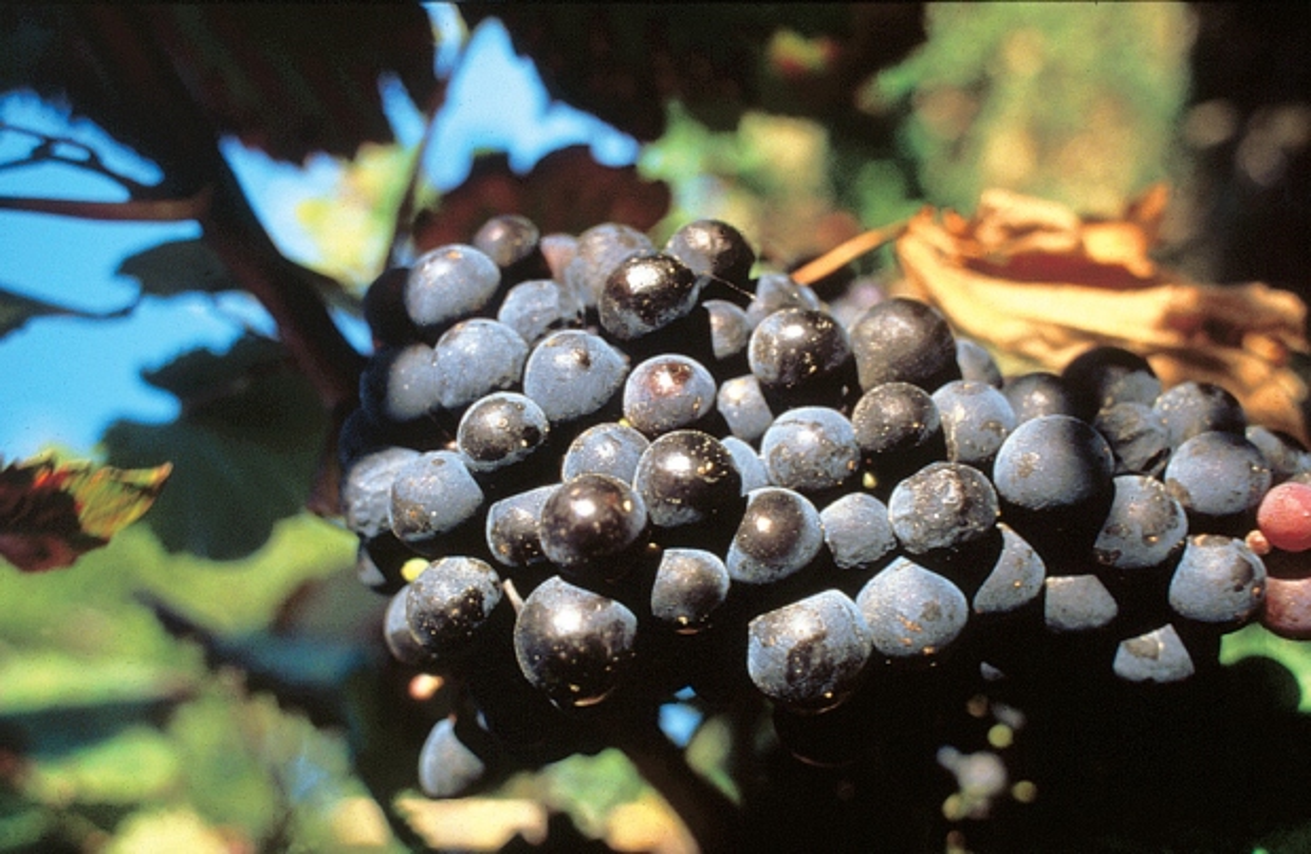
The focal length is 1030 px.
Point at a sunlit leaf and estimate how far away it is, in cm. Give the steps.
Pixel: (544, 197)
Opposite edges: (419, 216), (667, 187)
Size in pixels = sqrt((667 - 419)^2 + (216 - 187)^2) = 250 px
Actual size ≈ 4.4 cm
Depth = focal length * actual size / size in pixels = 1030 * 4.4 / 250 = 18.1 cm
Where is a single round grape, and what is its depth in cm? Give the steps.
Pixel: (574, 643)
Opposite edges: (529, 595), (614, 690)
Size in pixels = sqrt((614 - 529)^2 + (690 - 595)^2) = 127 px
Actual size ≈ 1.5 cm
Depth = focal length * actual size / size in pixels = 1030 * 1.5 / 127 = 12.2 cm
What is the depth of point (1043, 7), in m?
0.20
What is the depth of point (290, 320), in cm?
16.1
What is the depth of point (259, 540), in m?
0.17
